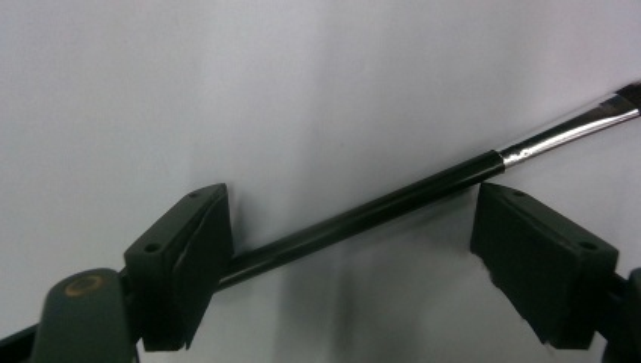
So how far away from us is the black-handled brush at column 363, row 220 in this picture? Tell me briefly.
I'd estimate 97 millimetres.
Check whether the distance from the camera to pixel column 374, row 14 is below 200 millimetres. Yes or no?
yes
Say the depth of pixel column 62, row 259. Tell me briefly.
That's 98 millimetres.
